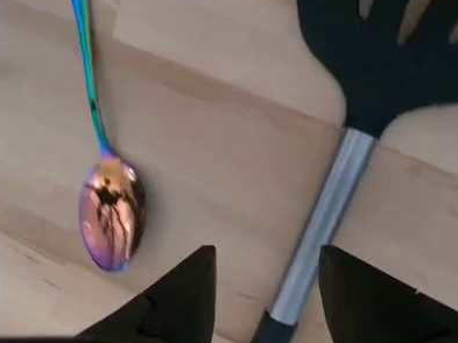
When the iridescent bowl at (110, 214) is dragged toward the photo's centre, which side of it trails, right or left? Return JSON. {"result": "left"}
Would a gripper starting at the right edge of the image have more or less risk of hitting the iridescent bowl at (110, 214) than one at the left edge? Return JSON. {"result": "less"}
